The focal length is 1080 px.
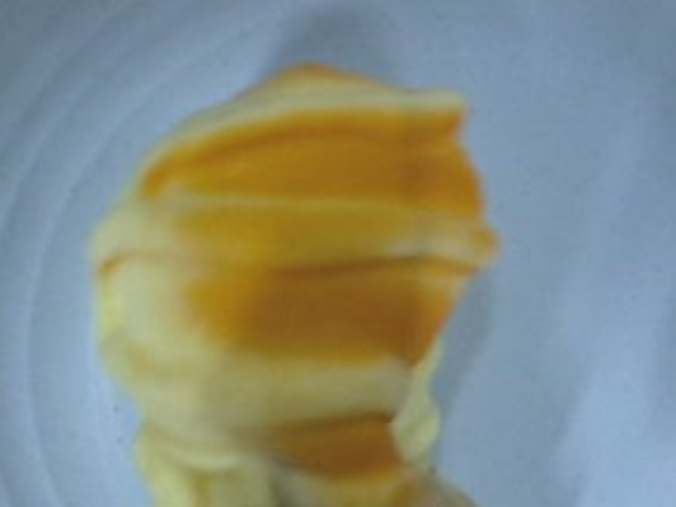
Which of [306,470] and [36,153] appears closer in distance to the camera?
[306,470]

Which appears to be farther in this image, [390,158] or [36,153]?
[36,153]

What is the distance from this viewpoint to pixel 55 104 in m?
0.181

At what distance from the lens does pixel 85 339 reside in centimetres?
19.9

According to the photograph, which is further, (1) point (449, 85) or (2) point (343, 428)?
(1) point (449, 85)

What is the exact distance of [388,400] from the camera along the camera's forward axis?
0.150 metres

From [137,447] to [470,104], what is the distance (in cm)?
8.0

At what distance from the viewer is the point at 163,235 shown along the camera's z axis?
14.8 cm

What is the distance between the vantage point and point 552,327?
19.8 cm

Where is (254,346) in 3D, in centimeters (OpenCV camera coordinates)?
(-1.1, 1.2, 14.6)

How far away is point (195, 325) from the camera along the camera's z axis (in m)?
0.147

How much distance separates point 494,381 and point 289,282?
68 millimetres

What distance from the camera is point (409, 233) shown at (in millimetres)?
146

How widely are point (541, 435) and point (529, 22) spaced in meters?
0.076

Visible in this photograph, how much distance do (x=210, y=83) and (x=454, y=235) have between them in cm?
5.9

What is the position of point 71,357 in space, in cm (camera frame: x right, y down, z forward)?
(-4.9, 1.9, 19.9)

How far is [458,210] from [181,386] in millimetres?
45

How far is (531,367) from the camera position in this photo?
0.200m

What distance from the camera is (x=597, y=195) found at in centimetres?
19.0

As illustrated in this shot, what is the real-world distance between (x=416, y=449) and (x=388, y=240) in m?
0.032

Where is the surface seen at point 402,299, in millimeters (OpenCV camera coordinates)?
(9, 6, 147)
